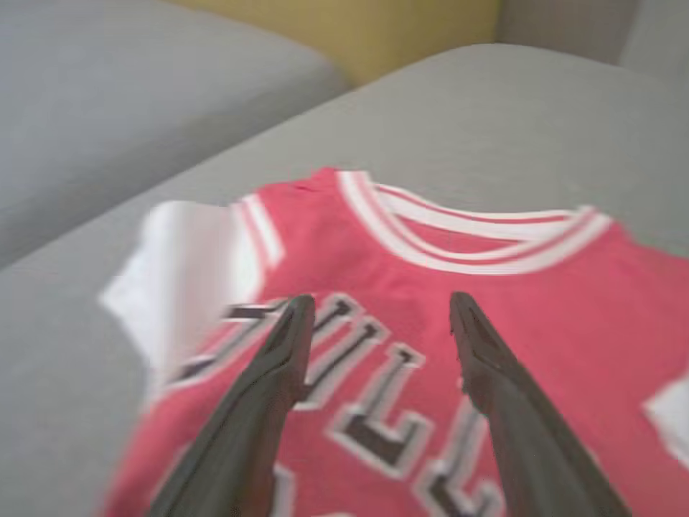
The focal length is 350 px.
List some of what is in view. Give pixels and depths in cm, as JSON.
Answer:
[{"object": "garment", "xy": [566, 302], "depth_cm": 16.8}]

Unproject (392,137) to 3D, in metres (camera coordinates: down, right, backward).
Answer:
(-0.108, 0.043, -0.315)

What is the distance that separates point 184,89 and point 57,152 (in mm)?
181

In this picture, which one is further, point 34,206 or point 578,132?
point 34,206

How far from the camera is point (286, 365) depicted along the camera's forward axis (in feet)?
0.262

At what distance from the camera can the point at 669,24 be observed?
0.618 metres

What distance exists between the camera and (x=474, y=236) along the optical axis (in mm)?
206

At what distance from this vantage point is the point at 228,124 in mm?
508

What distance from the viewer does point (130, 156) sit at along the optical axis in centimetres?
45.7

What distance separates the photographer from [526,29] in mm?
650

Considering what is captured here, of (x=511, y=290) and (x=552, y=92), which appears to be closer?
(x=511, y=290)

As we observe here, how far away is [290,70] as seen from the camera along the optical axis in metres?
0.579

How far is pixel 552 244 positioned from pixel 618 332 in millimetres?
59

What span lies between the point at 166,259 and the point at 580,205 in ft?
0.873

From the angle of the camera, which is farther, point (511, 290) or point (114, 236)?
point (114, 236)

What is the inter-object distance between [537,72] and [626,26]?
1.623 feet

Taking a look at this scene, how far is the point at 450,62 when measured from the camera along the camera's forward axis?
473 mm

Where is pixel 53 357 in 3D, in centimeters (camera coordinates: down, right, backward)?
(5.3, -15.6, -19.5)
